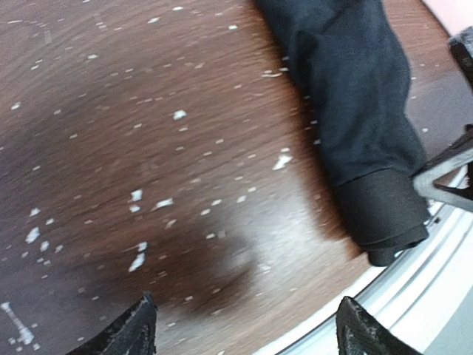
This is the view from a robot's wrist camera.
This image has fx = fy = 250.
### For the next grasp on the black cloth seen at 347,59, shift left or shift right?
right

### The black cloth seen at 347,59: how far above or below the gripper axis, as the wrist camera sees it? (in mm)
103 mm up

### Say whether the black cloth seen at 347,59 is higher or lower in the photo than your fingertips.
higher

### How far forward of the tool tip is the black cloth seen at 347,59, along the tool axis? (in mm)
101 mm

